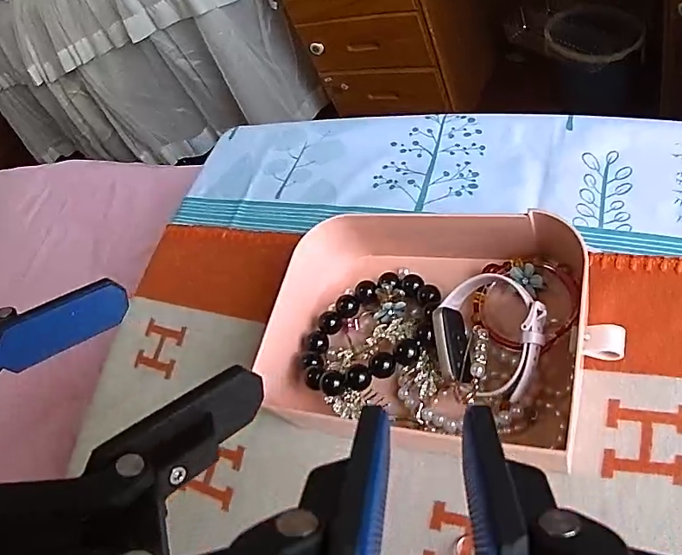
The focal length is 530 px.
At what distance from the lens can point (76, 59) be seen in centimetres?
132.1

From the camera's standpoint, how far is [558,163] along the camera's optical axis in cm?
34.6

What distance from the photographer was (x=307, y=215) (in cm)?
41.1

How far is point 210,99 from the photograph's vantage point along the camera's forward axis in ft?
4.462

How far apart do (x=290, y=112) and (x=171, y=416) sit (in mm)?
1350

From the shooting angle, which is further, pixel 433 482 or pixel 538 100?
pixel 538 100

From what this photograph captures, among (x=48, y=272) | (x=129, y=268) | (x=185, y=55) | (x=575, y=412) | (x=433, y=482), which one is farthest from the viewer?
(x=185, y=55)

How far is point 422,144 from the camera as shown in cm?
40.6

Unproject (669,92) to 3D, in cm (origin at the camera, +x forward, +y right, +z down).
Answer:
(87.9, 65.7, -38.8)

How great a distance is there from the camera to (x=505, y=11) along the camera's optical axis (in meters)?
1.130

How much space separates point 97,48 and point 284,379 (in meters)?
1.364

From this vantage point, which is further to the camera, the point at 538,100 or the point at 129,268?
the point at 538,100

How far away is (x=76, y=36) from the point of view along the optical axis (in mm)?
1269

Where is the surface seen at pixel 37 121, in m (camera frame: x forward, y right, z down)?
(1.854, -1.274, -0.628)

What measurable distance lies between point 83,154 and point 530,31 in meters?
1.642

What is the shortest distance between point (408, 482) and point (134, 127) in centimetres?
152.5

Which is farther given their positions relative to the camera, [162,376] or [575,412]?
[162,376]

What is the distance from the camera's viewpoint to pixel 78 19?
1.221 m

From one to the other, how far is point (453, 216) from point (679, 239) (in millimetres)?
146

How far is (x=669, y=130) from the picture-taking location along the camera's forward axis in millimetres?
322

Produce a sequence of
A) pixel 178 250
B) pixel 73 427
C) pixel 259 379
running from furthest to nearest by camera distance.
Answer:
1. pixel 73 427
2. pixel 178 250
3. pixel 259 379

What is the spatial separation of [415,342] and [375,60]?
3.445 feet

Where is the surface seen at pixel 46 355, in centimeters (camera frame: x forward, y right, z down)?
(17.1, -10.9, 2.8)
